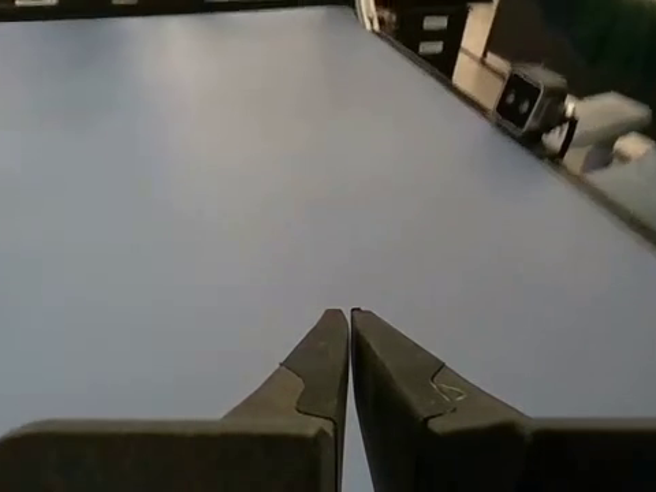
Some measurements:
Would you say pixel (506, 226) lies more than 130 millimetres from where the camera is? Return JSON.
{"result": true}
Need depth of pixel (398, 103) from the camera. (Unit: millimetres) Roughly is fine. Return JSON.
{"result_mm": 437}
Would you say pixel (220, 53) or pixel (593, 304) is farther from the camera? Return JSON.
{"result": "pixel (220, 53)"}
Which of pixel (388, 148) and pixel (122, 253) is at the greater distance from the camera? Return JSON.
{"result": "pixel (388, 148)"}
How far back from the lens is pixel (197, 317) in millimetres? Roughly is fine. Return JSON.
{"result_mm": 224}
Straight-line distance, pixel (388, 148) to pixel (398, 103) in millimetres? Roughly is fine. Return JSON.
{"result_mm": 91}
